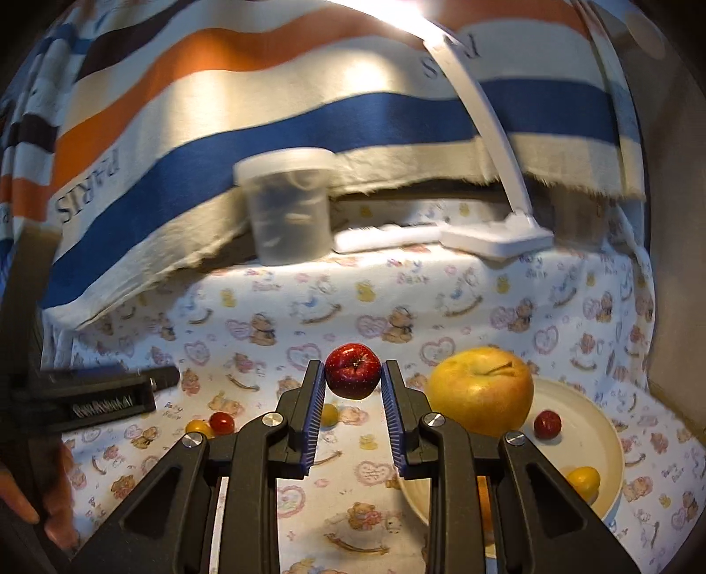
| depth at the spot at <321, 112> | 25 centimeters |
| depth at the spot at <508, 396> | 15 centimeters |
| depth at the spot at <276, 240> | 25 centimeters |
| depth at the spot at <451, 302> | 24 centimeters |
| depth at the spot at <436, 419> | 7 centimeters |
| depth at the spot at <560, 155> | 18 centimeters |
